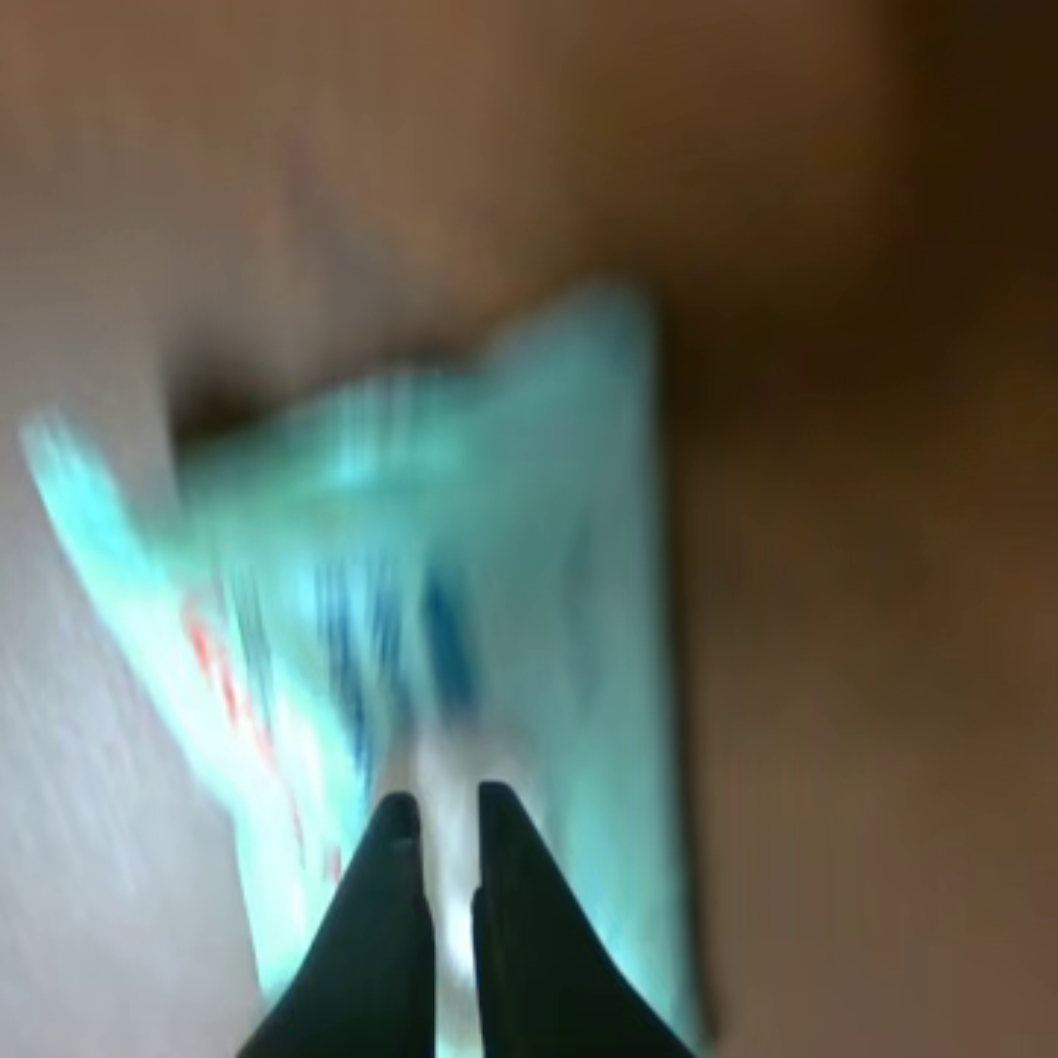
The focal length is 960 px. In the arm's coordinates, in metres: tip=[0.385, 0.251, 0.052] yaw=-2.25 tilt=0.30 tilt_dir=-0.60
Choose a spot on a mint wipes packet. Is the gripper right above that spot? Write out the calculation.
Mint wipes packet: pixel (392, 574)
Spot straight below the gripper: (436, 693)
Error right in the picture ~ -0.007 m
Error up in the picture ~ 0.020 m
Picture right, in the arm's axes = (cos(yaw), sin(yaw)) = (cos(-2.25), sin(-2.25)) = (-0.628, -0.778)
Picture up, in the arm's axes = (-sin(yaw), cos(yaw)) = (0.778, -0.628)
Move = error right * picture right + error up * picture up = -0.007 * (-0.628, -0.778) + 0.020 * (0.778, -0.628) = (0.020, -0.007) m
Goal = tip + move = (0.385, 0.251) + (0.020, -0.007) = (0.405, 0.244) m
Length of the move = sqrt(0.020**2 + (-0.007)**2) = 0.021 m
Lined up (within 0.02 m)? 0.021 >= 0.02, so no
